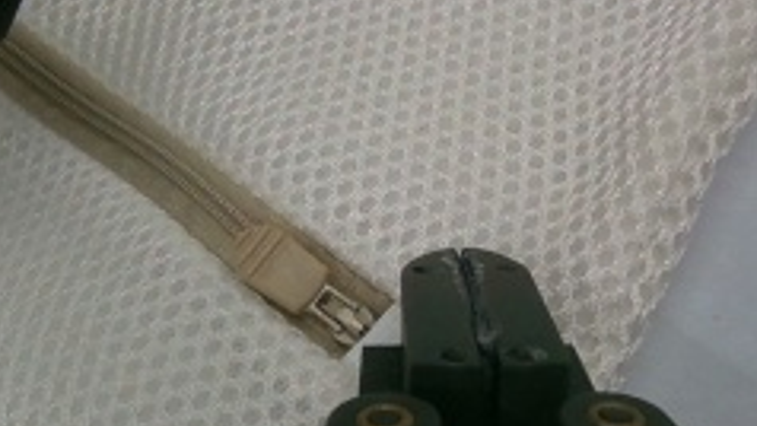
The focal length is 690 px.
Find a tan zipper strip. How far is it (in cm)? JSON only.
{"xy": [329, 300], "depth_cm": 11.2}
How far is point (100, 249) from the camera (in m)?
0.13
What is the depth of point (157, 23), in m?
0.14
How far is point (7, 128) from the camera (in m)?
0.14
